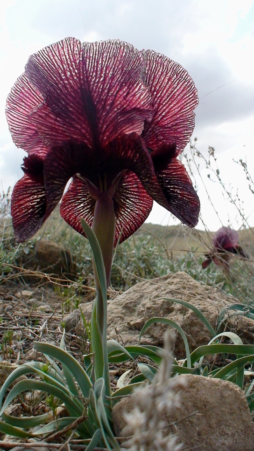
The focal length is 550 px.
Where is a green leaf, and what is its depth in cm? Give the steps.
Location: (102, 284)
Edges: (83, 219), (108, 395)
Size in pixels = sqrt((108 - 83)^2 + (395 - 219)^2) = 178 px
Real size ≈ 10.5 cm
Distance = focal length * real size / size in pixels = 550 * 10.5 / 178 = 32.4 cm
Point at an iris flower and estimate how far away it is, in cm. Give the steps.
Location: (101, 137)
Edges: (83, 233), (118, 40)
Size in pixels = sqrt((118 - 83)^2 + (233 - 40)^2) = 196 px
Real size ≈ 12.2 cm
Distance = focal length * real size / size in pixels = 550 * 12.2 / 196 = 34.2 cm
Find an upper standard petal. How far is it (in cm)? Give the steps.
Location: (90, 90)
Edges: (26, 66), (152, 111)
Size in pixels = sqrt((152 - 26)^2 + (111 - 66)^2) = 134 px
Real size ≈ 8.1 cm
Distance = focal length * real size / size in pixels = 550 * 8.1 / 134 = 33.2 cm
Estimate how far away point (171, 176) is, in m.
0.366
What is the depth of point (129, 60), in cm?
33.0
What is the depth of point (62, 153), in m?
0.329
